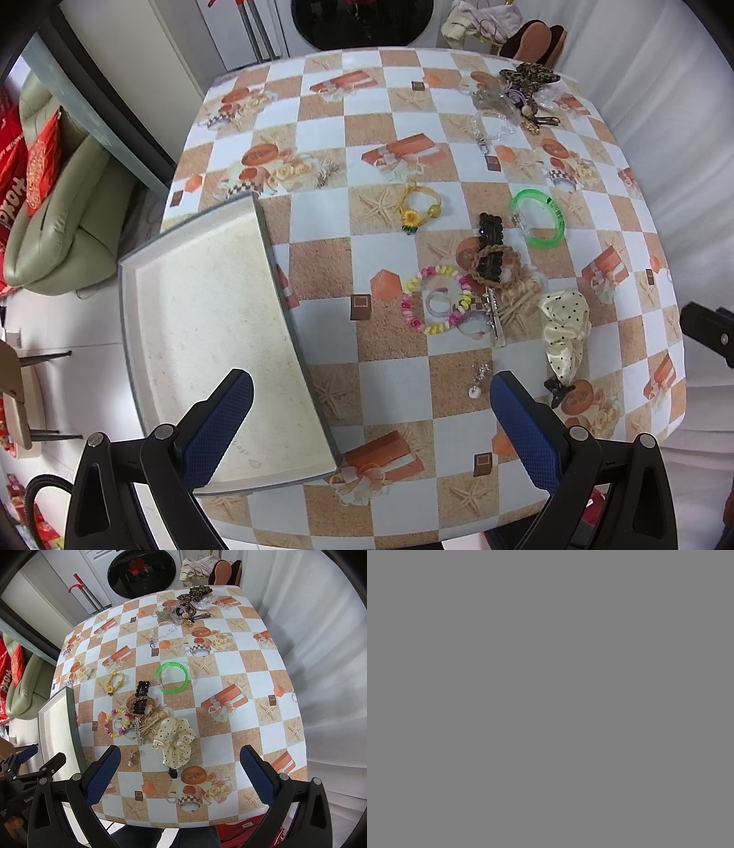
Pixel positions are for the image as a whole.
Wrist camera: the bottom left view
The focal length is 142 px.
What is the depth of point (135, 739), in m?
0.296
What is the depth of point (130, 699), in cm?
32.0
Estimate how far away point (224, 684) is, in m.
0.300
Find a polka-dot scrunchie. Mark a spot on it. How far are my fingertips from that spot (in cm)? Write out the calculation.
Where the fingertips would meet: at (181, 746), depth ≈ 12.9 cm
Polka-dot scrunchie: at (177, 740), depth ≈ 24.9 cm
Forward = object depth - fingertip depth = 24.9 - 12.9 = 12.0 cm
Right of the fingertips ≈ -0.7 cm
Down from the fingertips ≈ 2.4 cm
Straight-line distance = sqrt(forward^2 + right^2 + down^2) = sqrt(12.0^2 + (-0.7)^2 + 2.4^2) = 12.3 cm
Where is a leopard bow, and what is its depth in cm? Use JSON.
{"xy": [197, 593], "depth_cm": 32.9}
